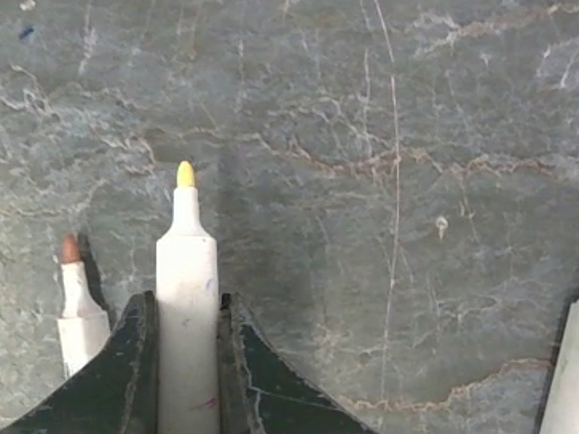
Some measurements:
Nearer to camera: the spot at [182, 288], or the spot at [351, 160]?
The spot at [182, 288].

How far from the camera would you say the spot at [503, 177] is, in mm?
Approximately 182 mm.

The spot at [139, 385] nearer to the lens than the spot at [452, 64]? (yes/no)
Yes.

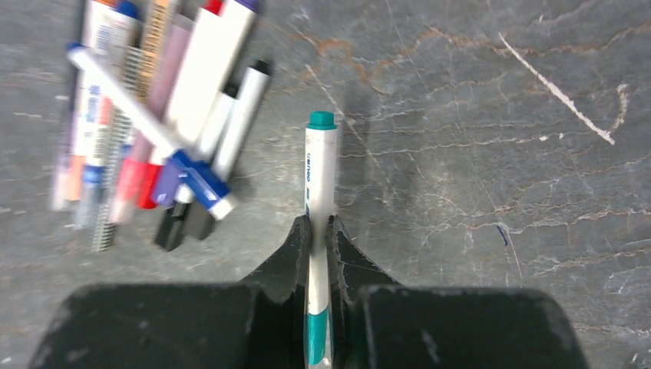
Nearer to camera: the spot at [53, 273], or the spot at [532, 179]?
The spot at [532, 179].

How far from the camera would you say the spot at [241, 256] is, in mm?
Approximately 198 mm.

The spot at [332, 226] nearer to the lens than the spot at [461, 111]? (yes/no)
Yes.

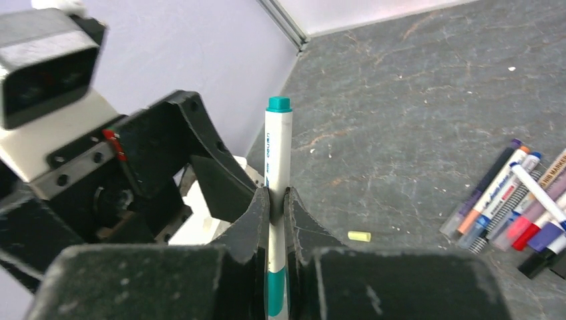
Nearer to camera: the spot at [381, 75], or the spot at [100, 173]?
The spot at [100, 173].

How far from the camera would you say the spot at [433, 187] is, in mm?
Approximately 381 mm.

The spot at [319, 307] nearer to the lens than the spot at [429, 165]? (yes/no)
Yes.

